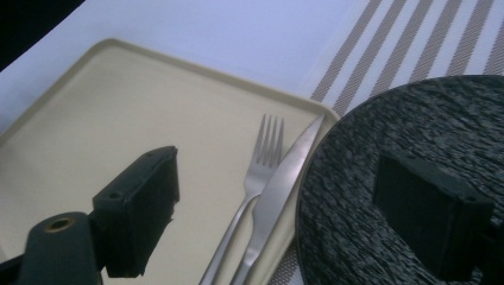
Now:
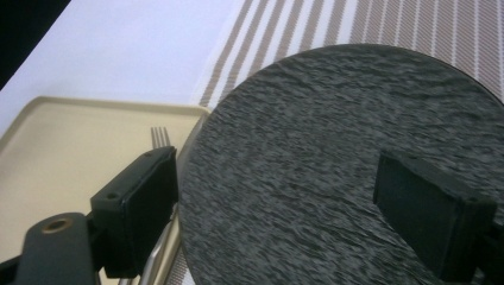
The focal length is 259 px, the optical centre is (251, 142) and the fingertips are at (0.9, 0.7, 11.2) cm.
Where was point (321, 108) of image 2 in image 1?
[488, 150]
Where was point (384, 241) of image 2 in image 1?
out of view
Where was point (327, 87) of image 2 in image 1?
[500, 125]
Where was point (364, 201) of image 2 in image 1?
out of view
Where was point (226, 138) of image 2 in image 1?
[358, 152]
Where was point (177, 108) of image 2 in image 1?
[288, 97]
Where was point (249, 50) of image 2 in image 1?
[378, 53]
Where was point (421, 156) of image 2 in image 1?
out of view
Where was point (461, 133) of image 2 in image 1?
out of view
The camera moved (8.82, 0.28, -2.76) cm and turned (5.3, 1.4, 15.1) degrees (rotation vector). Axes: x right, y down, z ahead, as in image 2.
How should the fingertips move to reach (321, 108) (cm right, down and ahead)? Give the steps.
Match in image 1: (488, 150)
Lens distortion: small
With the camera's turn undone = (488, 150) rotated by (-5.3, -1.4, -15.1) degrees = (473, 114)
Shift in x = 473 − 321 = 152 px
Pixels from centre = 473 − 251 = 222 px
Depth = (focal length × move right − pixels from centre × move ahead) ÷ shift = (259 × 8.82 − 222 × (-2.76)) ÷ 152 = (2284.38 − (-612.72)) ÷ 152 = 2897.1 ÷ 152 = 19.1 cm
Right of the camera = (x − centre x) × depth ÷ focal length = (321 − 251) × 19.1 ÷ 259 = 5.2 cm
Down from the camera = (y − centre y) × depth ÷ focal length = (108 − 142) × 19.1 ÷ 259 = -2.5 cm
From the fingertips = (right, down, depth) − fingertips = (5.2, -2.5, 19.1) − (0.9, 0.7, 11.2) = (4.3, -3.2, 7.9) cm
Between the fingers? no
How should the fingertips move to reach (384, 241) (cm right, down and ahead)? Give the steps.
Match in image 1: out of view, so can't triangulate
Estimated depth ≈ 14.0 cm
Right of the camera = (x − centre x) × depth ÷ focal length = (384 − 251) × 14.0 ÷ 259 = 7.2 cm
Down from the camera = (y − centre y) × depth ÷ focal length = (241 − 142) × 14.0 ÷ 259 = 5.4 cm
From the fingertips = (right, down, depth) − fingertips = (7.2, 5.4, 14.0) − (0.9, 0.7, 11.2) = (6.3, 4.7, 2.8) cm
Between the fingers? no
